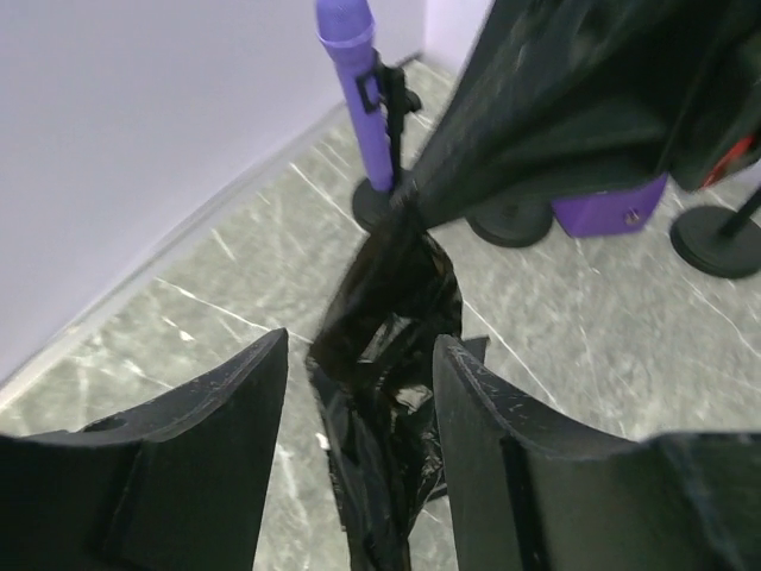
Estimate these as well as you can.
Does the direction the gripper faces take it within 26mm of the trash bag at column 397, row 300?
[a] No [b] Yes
b
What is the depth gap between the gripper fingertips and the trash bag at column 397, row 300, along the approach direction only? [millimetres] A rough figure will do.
22mm.
